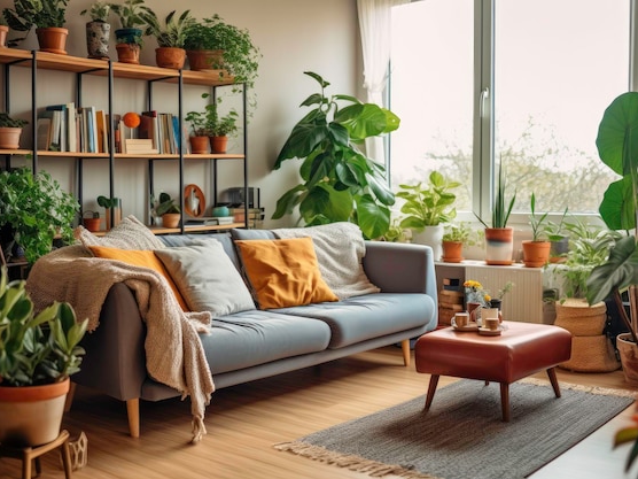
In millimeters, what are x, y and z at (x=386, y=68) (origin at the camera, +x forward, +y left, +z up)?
(6436, -503, 1282)

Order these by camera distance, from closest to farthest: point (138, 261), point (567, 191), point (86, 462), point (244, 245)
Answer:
point (86, 462), point (138, 261), point (244, 245), point (567, 191)

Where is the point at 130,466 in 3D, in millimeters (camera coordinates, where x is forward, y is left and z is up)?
(3309, 727, -875)

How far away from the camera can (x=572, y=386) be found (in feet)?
14.8

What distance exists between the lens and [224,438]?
145 inches

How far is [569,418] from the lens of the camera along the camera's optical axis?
3903 millimetres

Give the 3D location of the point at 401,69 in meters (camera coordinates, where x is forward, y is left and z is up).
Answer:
(6.53, -0.62, 1.29)

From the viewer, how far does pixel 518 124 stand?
592 centimetres

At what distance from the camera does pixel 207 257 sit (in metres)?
4.36

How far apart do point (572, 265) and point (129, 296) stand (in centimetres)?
279

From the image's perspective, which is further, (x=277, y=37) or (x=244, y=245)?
(x=277, y=37)

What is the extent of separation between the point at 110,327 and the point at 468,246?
124 inches

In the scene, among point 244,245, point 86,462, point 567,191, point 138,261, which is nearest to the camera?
point 86,462

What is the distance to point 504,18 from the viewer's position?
596 centimetres

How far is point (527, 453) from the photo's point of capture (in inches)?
134

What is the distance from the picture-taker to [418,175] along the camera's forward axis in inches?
253

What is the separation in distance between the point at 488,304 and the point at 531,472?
1285 mm

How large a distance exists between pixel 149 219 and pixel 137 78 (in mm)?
849

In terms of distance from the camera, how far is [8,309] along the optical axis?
9.44ft

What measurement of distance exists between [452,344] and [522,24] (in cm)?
286

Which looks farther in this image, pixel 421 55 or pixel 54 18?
pixel 421 55

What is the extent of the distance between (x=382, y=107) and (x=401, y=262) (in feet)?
5.96

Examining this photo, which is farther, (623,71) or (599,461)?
(623,71)
